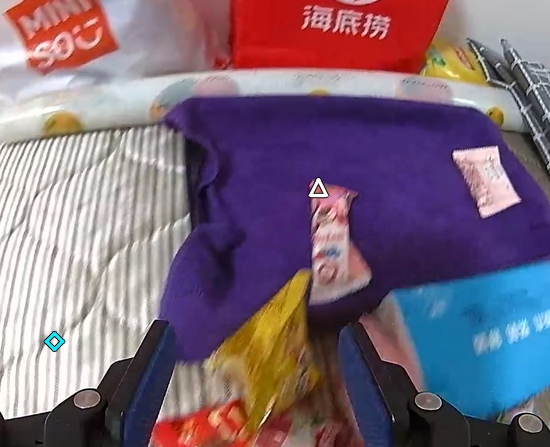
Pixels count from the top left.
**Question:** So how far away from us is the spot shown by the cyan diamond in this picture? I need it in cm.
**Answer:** Depth: 20.1 centimeters.

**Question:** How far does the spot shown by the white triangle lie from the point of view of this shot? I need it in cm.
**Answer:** The camera is 29.5 centimeters from the spot shown by the white triangle.

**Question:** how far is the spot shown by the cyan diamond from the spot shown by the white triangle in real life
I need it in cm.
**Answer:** Best guess: 23.1 centimeters.

